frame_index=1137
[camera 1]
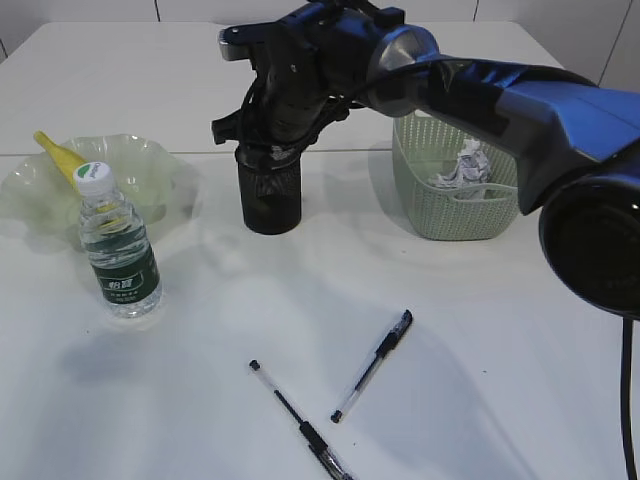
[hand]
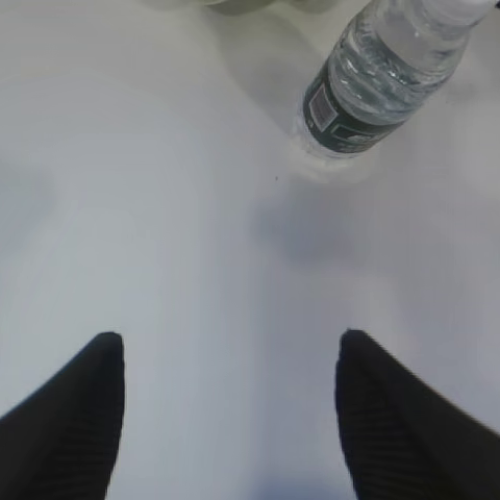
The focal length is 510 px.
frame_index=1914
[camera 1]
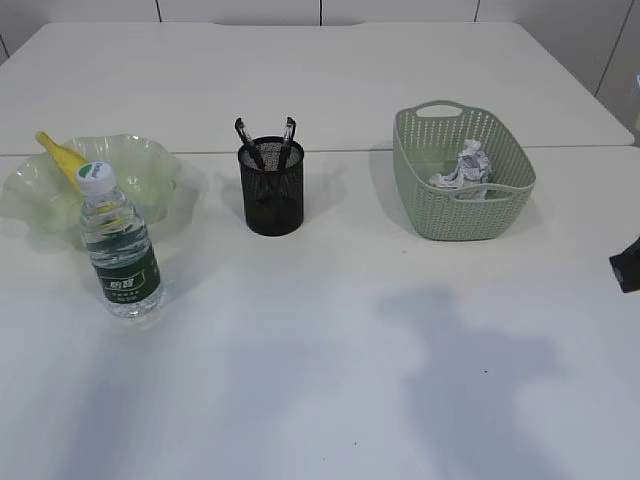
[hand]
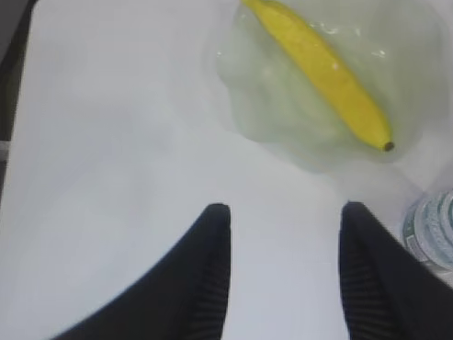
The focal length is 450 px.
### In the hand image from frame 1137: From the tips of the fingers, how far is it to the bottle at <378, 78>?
Around 19.6 cm

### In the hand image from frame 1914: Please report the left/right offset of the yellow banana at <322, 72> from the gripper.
Right: 4.1 cm

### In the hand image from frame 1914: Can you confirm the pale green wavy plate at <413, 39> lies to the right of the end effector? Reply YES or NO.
YES

